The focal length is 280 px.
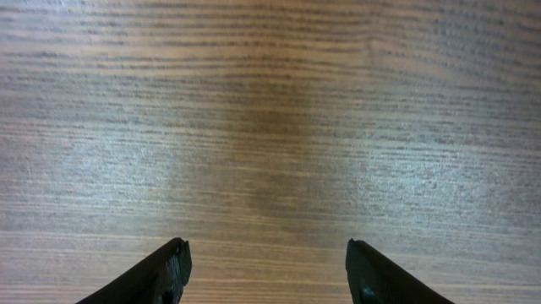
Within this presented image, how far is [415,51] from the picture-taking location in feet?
0.306

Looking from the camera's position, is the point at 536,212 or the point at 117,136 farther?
the point at 536,212

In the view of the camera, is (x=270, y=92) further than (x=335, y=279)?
No

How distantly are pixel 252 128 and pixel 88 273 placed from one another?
13.3 centimetres

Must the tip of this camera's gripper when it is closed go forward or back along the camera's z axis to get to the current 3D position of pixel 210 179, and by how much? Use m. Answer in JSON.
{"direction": "forward", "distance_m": 0.026}

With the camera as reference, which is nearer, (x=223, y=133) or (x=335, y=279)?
(x=223, y=133)

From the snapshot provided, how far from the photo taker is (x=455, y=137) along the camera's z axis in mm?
110

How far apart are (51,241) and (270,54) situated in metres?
0.147

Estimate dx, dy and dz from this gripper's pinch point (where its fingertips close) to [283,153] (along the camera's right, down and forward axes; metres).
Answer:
(0.007, -0.034, 0.020)

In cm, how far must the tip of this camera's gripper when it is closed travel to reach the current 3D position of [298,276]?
7.5

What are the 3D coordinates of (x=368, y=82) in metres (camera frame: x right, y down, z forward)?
(0.036, -0.025, 0.099)

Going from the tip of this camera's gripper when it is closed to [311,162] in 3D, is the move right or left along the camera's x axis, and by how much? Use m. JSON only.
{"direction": "right", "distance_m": 0.019}

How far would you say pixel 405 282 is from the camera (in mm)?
62

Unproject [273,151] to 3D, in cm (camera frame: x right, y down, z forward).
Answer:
(0.2, 0.0, 11.4)

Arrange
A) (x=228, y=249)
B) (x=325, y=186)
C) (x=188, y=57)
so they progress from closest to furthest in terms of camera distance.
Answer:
(x=188, y=57) → (x=325, y=186) → (x=228, y=249)

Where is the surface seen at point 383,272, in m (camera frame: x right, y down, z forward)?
(0.029, 0.031, 0.070)

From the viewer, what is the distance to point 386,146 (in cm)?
11.3

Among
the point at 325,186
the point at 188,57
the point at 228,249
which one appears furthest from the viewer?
the point at 228,249

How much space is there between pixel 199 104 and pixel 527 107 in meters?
0.125

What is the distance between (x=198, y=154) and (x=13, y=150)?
77 mm

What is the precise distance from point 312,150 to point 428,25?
59mm

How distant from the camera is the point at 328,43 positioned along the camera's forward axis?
0.092 m

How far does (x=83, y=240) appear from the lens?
0.463ft

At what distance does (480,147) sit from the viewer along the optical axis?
0.113 meters

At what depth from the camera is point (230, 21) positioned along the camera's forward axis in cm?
8.8

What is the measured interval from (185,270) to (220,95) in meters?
0.064

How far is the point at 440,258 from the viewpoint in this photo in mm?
150
